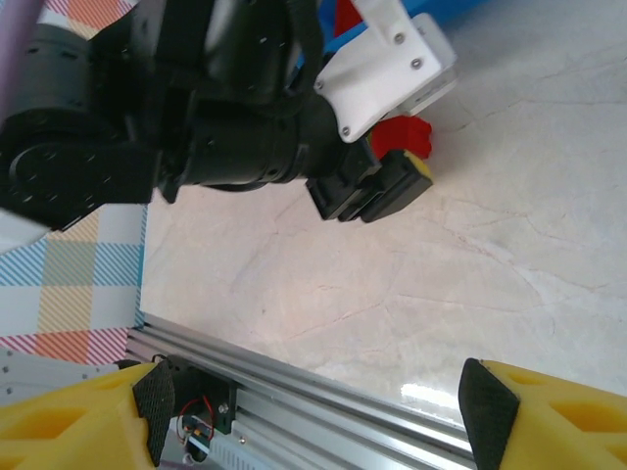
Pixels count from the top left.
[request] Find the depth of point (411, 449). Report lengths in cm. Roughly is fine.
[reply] 32
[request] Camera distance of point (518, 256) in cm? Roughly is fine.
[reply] 27
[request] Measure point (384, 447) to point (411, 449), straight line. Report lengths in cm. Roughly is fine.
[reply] 3
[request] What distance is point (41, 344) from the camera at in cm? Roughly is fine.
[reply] 70
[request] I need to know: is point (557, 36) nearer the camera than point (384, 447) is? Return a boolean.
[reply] True
